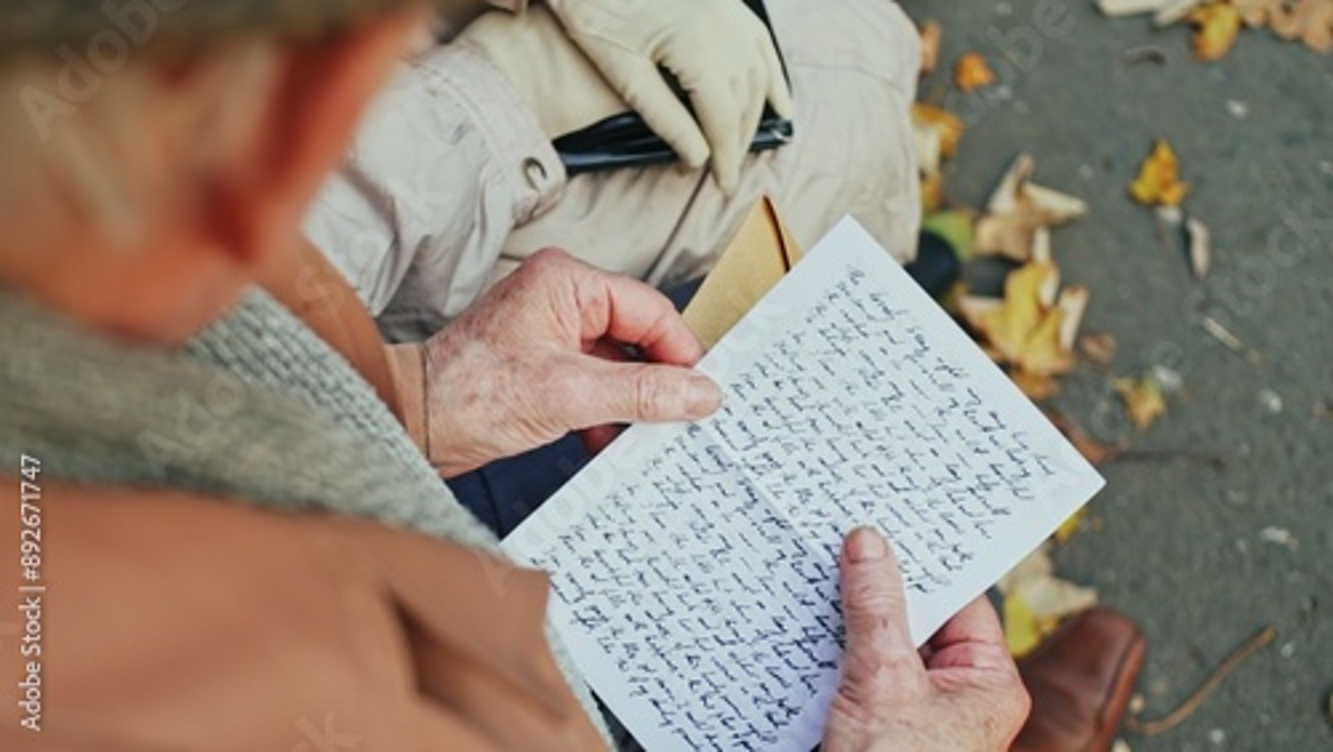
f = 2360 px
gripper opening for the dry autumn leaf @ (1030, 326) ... 0.08 meters
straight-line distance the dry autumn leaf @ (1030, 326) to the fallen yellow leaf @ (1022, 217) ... 0.08 meters
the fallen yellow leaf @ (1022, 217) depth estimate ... 1.48 meters
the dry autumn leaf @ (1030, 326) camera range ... 1.45 meters
